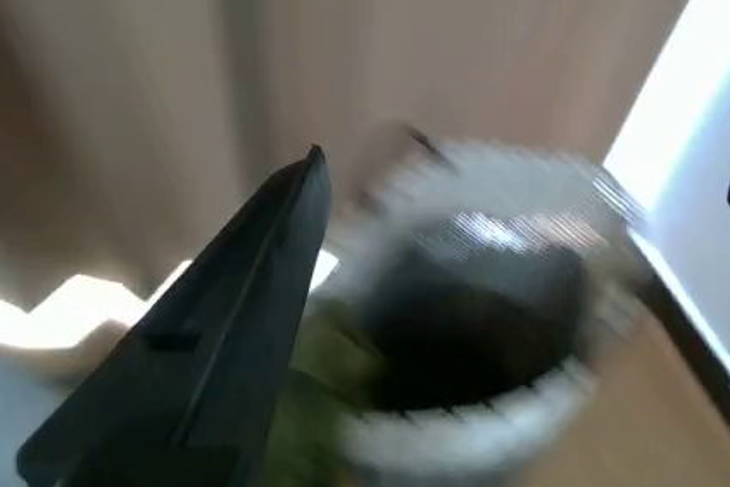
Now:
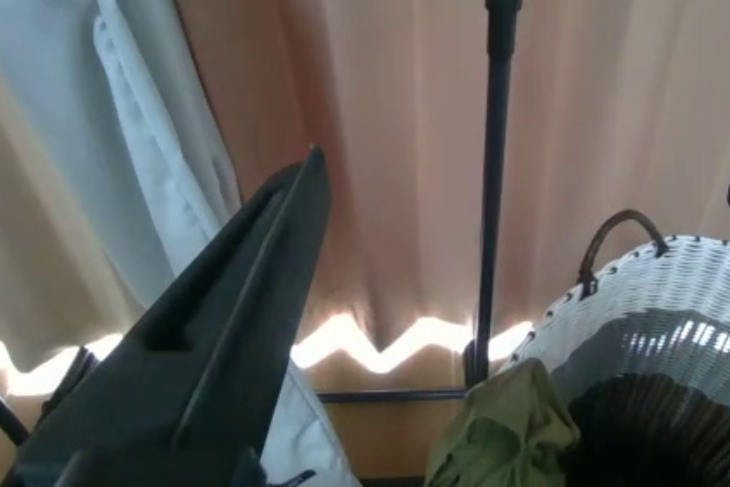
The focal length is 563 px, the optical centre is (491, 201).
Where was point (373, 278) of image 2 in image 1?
[138, 231]
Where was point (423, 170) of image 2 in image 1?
[181, 103]
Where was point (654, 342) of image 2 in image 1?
[452, 256]
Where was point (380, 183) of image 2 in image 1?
[127, 122]
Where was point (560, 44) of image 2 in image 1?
out of view
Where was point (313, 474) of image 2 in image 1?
hidden
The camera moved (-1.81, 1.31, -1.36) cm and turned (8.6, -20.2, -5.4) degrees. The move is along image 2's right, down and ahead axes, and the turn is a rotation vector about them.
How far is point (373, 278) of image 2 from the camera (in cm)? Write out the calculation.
In image 1: (138, 231)
Lens distortion: small
Corrected for the turn = (138, 231) rotated by (-8.6, 20.2, 5.4) degrees = (365, 287)
Parallax in y = 287 - 278 = 9 px, too small to triangulate
Depth by eye ≈ 104.3 cm
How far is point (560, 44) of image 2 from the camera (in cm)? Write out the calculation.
In image 1: out of view, so can't triangulate
Depth by eye ≈ 78.8 cm
